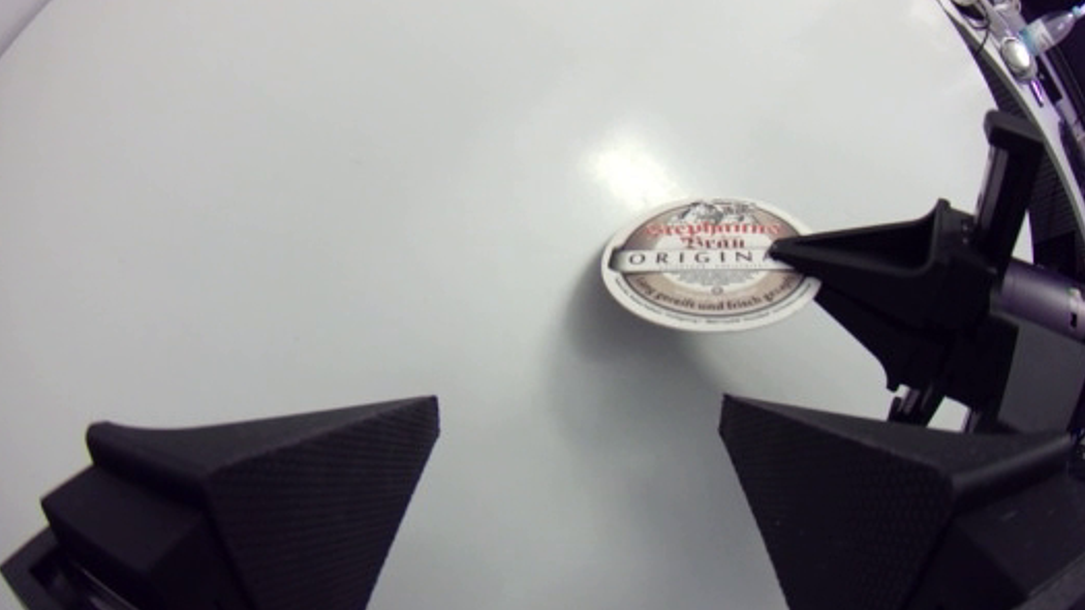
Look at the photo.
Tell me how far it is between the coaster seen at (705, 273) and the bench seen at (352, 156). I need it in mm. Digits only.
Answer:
180
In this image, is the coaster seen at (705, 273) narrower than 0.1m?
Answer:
yes
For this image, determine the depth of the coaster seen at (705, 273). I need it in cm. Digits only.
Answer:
19.3
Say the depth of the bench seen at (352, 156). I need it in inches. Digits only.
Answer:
8.4
